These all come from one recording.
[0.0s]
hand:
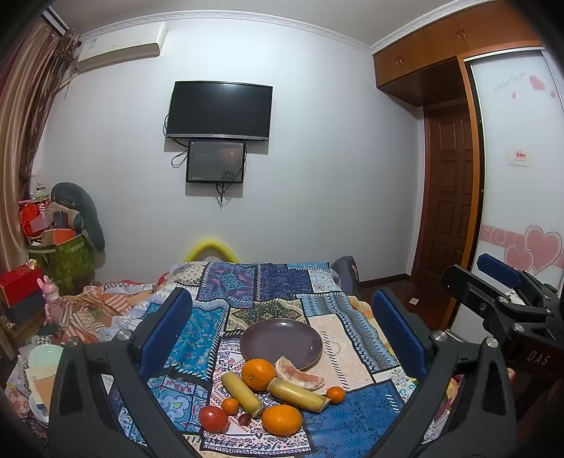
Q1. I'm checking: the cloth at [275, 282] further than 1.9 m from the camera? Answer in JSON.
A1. {"estimate": false}

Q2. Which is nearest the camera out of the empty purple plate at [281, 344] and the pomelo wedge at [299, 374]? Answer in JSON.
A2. {"estimate": "pomelo wedge"}

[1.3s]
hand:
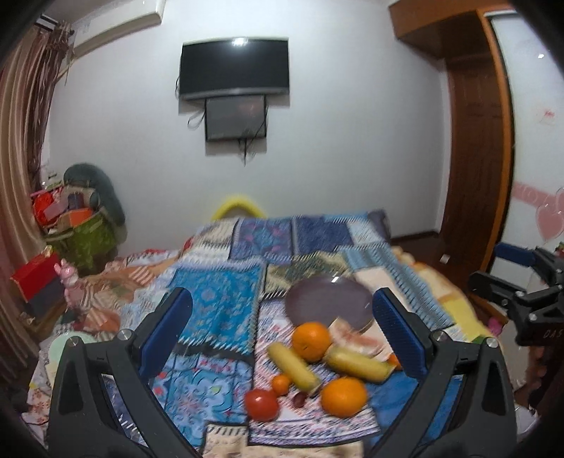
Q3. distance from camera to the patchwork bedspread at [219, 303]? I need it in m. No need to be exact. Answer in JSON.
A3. {"estimate_m": 0.4}

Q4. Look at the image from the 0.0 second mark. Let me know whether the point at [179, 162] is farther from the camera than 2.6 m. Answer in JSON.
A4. {"estimate": false}

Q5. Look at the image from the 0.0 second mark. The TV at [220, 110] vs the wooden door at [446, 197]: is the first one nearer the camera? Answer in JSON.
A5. {"estimate": true}

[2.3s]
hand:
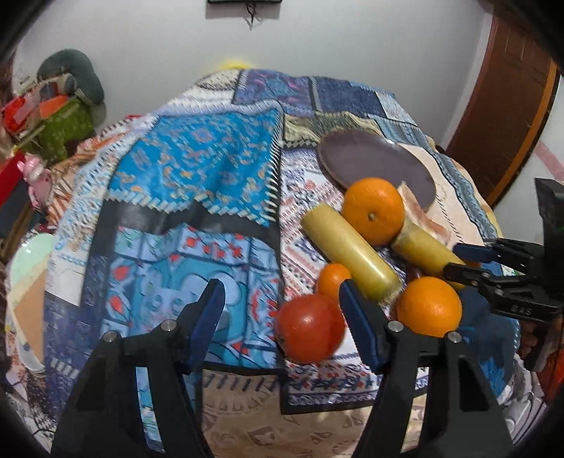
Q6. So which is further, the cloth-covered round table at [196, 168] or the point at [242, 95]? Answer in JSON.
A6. {"estimate": "point at [242, 95]"}

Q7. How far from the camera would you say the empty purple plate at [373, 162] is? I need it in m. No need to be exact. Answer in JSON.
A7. {"estimate_m": 0.3}

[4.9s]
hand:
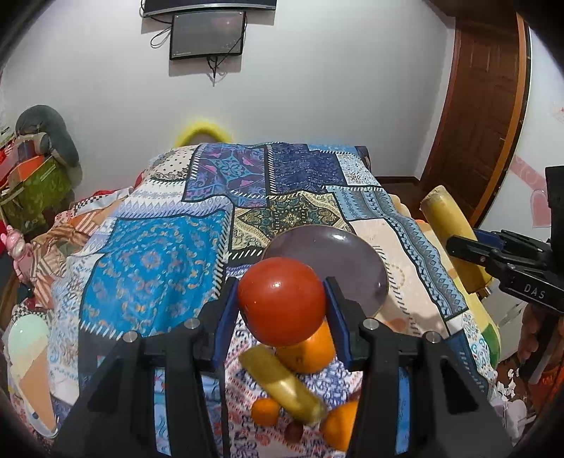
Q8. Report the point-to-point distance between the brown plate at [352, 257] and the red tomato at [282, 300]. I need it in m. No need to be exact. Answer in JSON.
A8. {"estimate_m": 0.3}

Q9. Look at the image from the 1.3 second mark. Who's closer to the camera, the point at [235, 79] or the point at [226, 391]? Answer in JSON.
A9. {"estimate": "point at [226, 391]"}

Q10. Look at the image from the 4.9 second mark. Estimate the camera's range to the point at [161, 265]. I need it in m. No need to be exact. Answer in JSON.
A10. {"estimate_m": 0.3}

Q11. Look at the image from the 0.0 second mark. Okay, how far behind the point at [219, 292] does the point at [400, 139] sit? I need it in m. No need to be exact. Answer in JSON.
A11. {"estimate_m": 1.2}

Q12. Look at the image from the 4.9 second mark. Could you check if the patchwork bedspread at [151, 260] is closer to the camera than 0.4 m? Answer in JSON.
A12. {"estimate": true}

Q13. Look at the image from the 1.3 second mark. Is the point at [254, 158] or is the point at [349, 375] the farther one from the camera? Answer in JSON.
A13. {"estimate": "point at [254, 158]"}

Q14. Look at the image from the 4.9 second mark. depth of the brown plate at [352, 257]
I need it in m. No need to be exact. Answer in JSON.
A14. {"estimate_m": 0.3}

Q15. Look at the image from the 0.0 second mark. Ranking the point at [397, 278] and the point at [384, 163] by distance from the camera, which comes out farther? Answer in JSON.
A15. {"estimate": "point at [397, 278]"}

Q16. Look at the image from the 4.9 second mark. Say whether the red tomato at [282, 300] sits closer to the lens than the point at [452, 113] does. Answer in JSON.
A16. {"estimate": true}

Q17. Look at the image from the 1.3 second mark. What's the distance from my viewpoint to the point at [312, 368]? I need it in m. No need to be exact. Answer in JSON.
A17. {"estimate_m": 0.3}

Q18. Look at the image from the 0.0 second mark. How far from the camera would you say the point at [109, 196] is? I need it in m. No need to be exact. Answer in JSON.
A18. {"estimate_m": 1.2}

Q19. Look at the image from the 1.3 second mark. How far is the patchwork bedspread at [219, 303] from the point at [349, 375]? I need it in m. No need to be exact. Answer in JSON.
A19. {"estimate_m": 0.3}

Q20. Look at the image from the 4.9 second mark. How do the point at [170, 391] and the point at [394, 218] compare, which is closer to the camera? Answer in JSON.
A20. {"estimate": "point at [170, 391]"}

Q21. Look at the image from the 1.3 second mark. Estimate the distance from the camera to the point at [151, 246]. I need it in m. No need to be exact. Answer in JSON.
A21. {"estimate_m": 1.4}

